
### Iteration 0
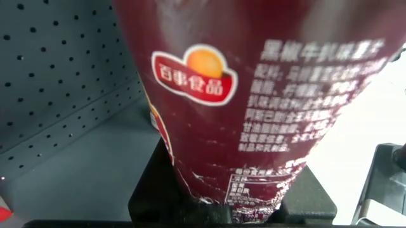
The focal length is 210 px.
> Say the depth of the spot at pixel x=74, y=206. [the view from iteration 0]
28 centimetres

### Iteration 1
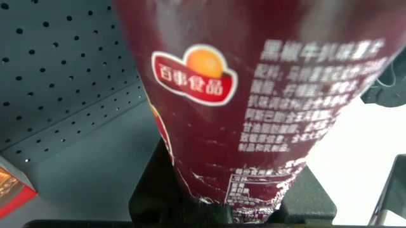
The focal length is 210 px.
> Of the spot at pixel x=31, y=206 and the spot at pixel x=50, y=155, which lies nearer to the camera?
the spot at pixel x=31, y=206
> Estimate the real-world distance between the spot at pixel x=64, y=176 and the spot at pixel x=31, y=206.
5 centimetres
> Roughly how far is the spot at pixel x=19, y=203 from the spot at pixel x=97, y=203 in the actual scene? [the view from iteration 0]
10 centimetres
